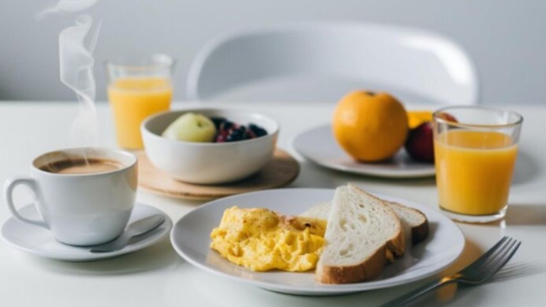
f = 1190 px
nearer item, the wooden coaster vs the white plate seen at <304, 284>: white plate
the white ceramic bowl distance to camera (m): 1.2
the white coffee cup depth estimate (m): 1.1
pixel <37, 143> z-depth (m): 1.4
